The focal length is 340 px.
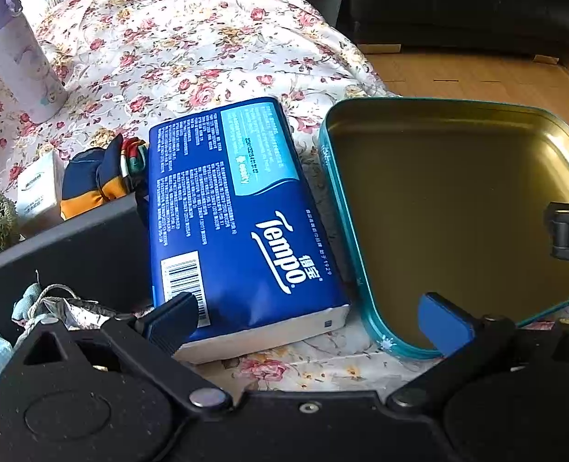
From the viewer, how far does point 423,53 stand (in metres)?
0.978

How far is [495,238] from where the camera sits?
23.9 centimetres

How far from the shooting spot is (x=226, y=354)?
17.9cm

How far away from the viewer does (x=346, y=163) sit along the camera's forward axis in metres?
0.268

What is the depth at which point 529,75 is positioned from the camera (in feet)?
3.053

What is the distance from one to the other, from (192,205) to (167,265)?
0.036 metres

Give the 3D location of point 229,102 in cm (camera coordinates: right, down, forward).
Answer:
(-5.4, -12.3, 31.2)

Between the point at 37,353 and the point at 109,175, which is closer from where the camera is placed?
the point at 37,353

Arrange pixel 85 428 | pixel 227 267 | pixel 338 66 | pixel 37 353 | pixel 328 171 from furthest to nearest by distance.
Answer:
pixel 338 66, pixel 328 171, pixel 227 267, pixel 37 353, pixel 85 428

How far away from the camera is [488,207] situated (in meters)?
0.253

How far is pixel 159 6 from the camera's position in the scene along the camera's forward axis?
1.380ft

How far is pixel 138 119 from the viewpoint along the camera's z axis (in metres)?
0.314

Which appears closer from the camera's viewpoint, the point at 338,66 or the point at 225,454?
the point at 225,454

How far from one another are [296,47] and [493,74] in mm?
948

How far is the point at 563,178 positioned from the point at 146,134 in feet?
1.417

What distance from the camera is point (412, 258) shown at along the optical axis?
230mm

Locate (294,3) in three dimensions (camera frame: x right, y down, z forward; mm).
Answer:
(8, -340, 435)

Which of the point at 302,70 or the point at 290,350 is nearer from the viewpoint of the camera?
the point at 290,350

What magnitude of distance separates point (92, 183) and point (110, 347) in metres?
0.172

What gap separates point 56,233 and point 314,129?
0.722 ft

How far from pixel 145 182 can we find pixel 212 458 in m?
0.196

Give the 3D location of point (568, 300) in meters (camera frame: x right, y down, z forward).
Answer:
(0.192, 0.051, 0.172)

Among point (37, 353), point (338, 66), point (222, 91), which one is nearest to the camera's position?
point (37, 353)
